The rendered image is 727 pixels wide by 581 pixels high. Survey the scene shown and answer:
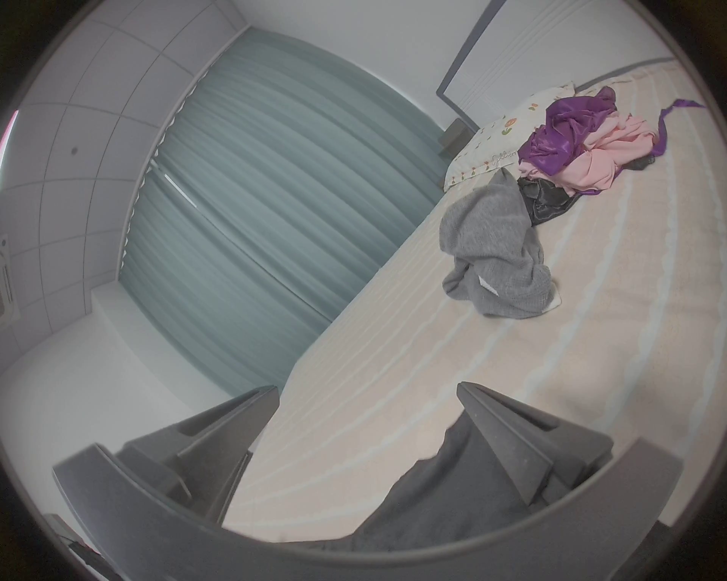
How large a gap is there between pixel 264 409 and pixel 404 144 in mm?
1604

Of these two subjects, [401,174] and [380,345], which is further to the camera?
[401,174]

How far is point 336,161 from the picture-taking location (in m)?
1.226

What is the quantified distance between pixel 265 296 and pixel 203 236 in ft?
2.557

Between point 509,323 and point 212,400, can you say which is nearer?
point 509,323

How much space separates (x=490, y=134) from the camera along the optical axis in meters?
0.520

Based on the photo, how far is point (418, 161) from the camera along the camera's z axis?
4.015 feet

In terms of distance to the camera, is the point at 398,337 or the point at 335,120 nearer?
the point at 398,337

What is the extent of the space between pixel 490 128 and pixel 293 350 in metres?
2.042

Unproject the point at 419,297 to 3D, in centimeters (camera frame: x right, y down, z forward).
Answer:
(13.7, 1.5, 46.3)

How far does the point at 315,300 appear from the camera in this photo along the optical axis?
4.996 ft

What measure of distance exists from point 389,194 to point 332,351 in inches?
43.54

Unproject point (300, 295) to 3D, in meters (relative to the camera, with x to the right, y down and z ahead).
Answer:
(-0.495, 0.039, 1.513)

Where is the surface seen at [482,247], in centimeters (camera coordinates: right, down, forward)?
(15.0, -5.4, 21.9)

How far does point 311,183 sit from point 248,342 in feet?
4.839

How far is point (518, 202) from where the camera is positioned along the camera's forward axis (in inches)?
9.82

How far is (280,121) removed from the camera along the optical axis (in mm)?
1115

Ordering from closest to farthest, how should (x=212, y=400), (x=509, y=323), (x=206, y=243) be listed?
(x=509, y=323) → (x=206, y=243) → (x=212, y=400)

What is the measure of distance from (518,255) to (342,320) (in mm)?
900

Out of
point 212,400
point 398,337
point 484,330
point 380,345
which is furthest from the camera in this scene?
point 212,400

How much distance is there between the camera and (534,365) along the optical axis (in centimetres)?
14.7

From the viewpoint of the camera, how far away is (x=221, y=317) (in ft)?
5.169

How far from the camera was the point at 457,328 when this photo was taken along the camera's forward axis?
283mm
